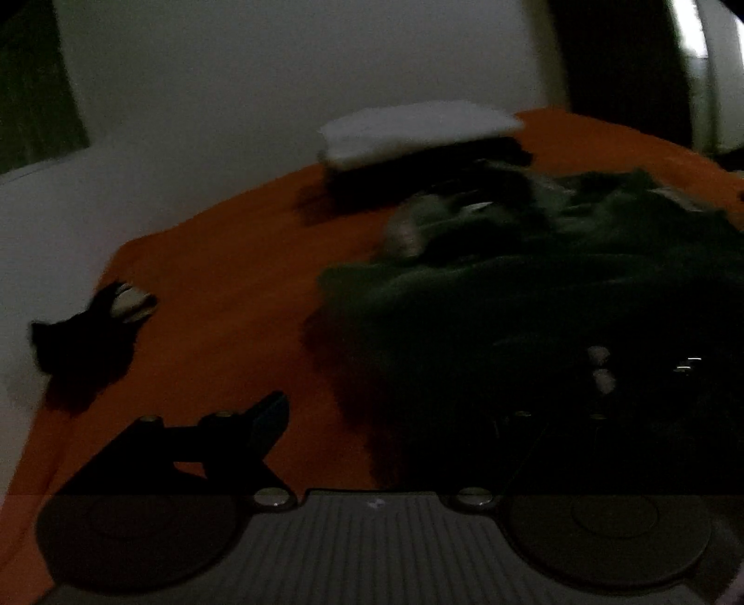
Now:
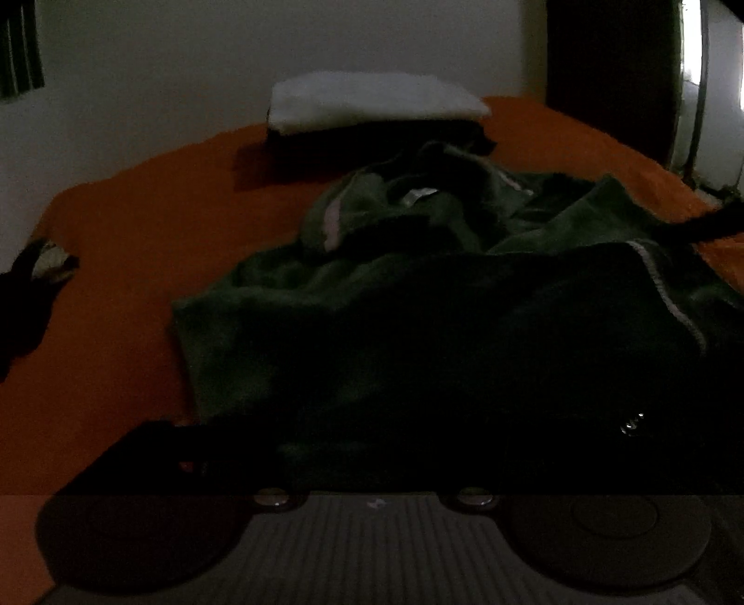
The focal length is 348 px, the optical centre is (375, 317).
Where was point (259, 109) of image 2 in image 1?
[308, 151]
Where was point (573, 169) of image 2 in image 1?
[604, 166]
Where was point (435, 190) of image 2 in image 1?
[488, 202]
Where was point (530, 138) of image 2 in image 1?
[562, 145]
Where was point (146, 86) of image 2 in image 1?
[197, 139]
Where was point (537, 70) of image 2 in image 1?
[557, 78]
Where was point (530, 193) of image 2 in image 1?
[571, 193]
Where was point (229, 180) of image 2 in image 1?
[298, 216]
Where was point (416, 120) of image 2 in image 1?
[459, 143]
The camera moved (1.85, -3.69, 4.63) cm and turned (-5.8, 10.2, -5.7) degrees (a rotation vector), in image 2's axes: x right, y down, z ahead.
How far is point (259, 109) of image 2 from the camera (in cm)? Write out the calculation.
Same point in image 1: (308, 151)
Lens distortion: too large to triangulate
Depth ≈ 84.7 cm
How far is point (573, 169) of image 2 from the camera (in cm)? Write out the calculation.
Same point in image 1: (604, 166)
Lens distortion: too large to triangulate
Depth ≈ 47.6 cm
